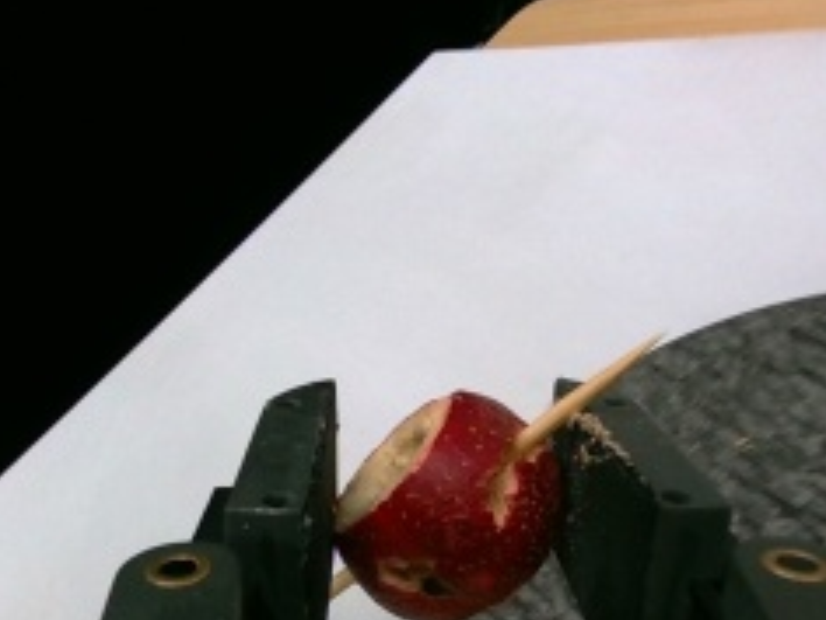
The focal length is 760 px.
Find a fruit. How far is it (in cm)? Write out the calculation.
Location: (449, 506)
Endpoints: (383, 443), (524, 584)
Size in the image = sqrt((524 - 383)^2 + (584 - 443)^2) = 199 px
Physical size: about 2.4 cm
Depth = focal length * physical size / size in the image = 760 * 2.4 / 199 = 9.2 cm
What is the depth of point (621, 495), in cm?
8.1
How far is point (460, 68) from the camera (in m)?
0.497
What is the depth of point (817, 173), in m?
0.273
